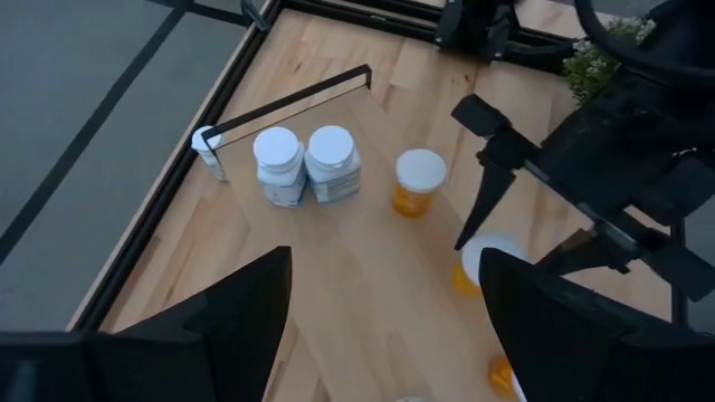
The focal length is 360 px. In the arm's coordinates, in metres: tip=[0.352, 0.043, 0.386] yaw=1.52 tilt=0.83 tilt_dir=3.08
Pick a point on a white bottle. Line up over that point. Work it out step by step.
White bottle: pixel (276, 144)
Where the gripper would land: (368, 351)
Gap right in the picture ≈ -0.081 m
Gap up in the picture ≈ 0.157 m
Picture right, in the arm's axes = (cos(yaw), sin(yaw)) = (cos(1.52), sin(1.52)) = (0.051, 0.999)
Picture up, in the arm's axes = (-sin(yaw), cos(yaw)) = (-0.999, 0.051)
Move = gap right * picture right + gap up * picture up = -0.081 * (0.051, 0.999) + 0.157 * (-0.999, 0.051) = (-0.161, -0.073) m
New position = tip + move = (0.352, 0.043) + (-0.161, -0.073) = (0.191, -0.030) m
Length of the move = sqrt((-0.161)^2 + (-0.073)^2) = 0.177 m
Lined up before moving (within 0.02 m)? 0.177 >= 0.02, so no
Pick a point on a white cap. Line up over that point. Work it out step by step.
White cap: pixel (420, 163)
Where the gripper would land: (368, 351)
Gap right in the picture ≈ 0.045 m
Gap up in the picture ≈ 0.150 m
Picture right, in the arm's axes = (cos(yaw), sin(yaw)) = (cos(1.52), sin(1.52)) = (0.051, 0.999)
Picture up, in the arm's axes = (-sin(yaw), cos(yaw)) = (-0.999, 0.051)
Move = gap right * picture right + gap up * picture up = 0.045 * (0.051, 0.999) + 0.150 * (-0.999, 0.051) = (-0.148, 0.053) m
New position = tip + move = (0.352, 0.043) + (-0.148, 0.053) = (0.204, 0.096) m
Length of the move = sqrt((-0.148)^2 + 0.053^2) = 0.157 m
Lined up before moving (within 0.02 m)? 0.157 >= 0.02, so no
